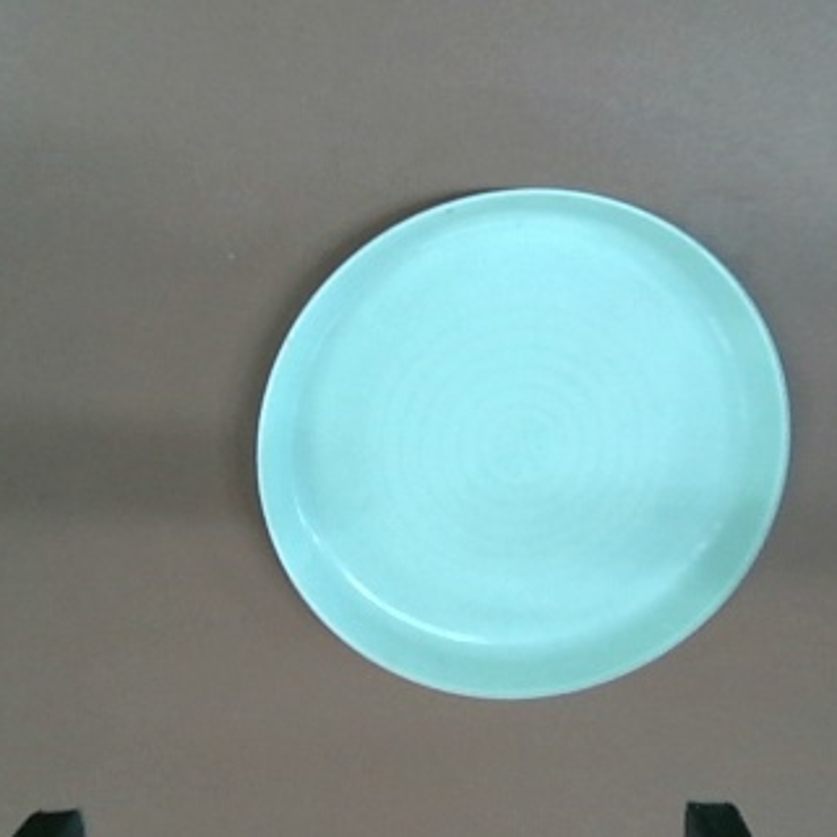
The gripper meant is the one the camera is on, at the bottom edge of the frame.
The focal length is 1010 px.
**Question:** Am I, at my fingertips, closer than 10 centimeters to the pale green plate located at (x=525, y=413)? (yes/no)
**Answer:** No.

